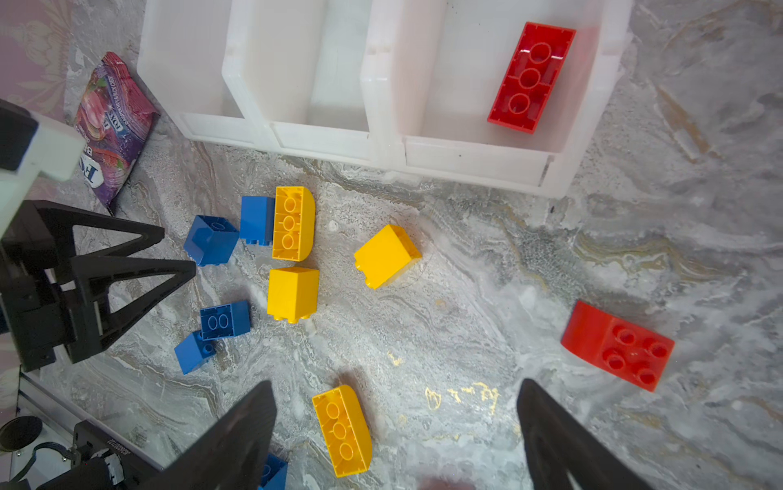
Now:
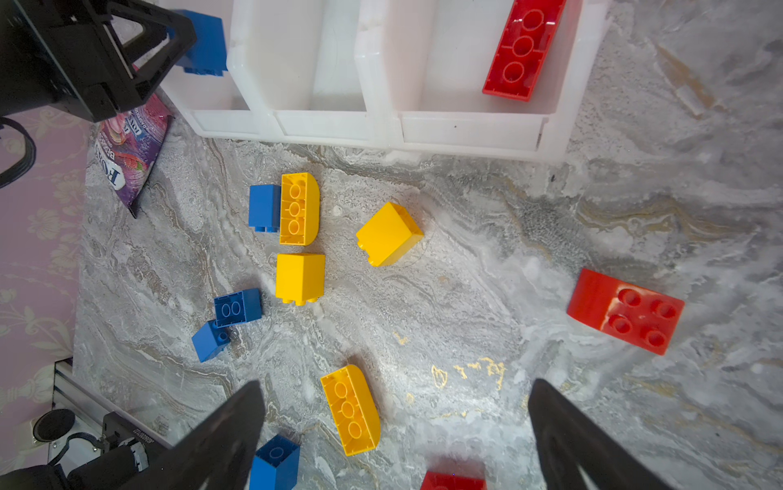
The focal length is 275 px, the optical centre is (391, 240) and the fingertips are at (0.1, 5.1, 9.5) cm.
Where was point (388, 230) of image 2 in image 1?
[387, 253]
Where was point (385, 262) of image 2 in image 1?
[383, 284]
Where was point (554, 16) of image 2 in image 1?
[561, 52]
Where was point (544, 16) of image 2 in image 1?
[551, 50]
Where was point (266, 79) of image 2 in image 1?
[264, 89]
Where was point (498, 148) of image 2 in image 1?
[502, 180]
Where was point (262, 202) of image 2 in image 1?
[255, 214]
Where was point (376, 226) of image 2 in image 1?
[375, 248]
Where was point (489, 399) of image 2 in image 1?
[482, 424]
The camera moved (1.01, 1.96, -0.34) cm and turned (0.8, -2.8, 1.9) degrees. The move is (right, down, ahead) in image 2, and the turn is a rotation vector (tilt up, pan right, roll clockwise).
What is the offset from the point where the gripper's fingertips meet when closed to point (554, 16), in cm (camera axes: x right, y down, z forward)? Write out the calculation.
Same point in image 1: (561, 52)
Lens distortion: small, but non-square pixels can throw off triangulation
Estimated depth ≈ 17.6 cm
Right of the camera ≈ 10.4 cm
Down from the camera ≈ -13.4 cm
Offset = (right, down, depth) - fingertips = (10.4, -13.4, 17.6) - (0.1, 5.1, 9.5) = (10.3, -18.5, 8.1) cm
Between the fingers? no
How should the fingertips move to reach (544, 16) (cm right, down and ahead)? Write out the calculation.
Same point in image 1: (551, 50)
Lens distortion: small, but non-square pixels can throw off triangulation
Estimated depth ≈ 17.9 cm
Right of the camera ≈ 10.0 cm
Down from the camera ≈ -13.6 cm
Offset = (right, down, depth) - fingertips = (10.0, -13.6, 17.9) - (0.1, 5.1, 9.5) = (9.9, -18.7, 8.4) cm
Between the fingers? no
